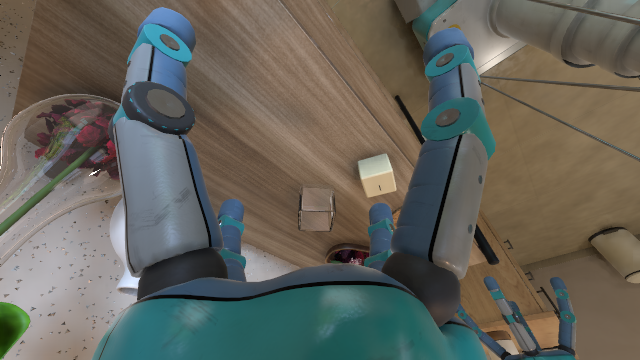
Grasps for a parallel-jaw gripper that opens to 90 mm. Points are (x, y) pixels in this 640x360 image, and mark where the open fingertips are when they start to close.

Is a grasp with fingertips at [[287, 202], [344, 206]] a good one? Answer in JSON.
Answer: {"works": true}

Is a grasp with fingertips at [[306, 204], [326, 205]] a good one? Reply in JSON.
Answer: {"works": false, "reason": "too_narrow"}

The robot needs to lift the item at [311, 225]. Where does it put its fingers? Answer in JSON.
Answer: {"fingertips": [[292, 204], [340, 205]]}

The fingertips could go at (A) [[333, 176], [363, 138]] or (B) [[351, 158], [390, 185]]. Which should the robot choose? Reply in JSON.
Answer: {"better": "B", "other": "misses"}

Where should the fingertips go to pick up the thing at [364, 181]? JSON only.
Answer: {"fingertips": [[353, 177], [397, 165]]}

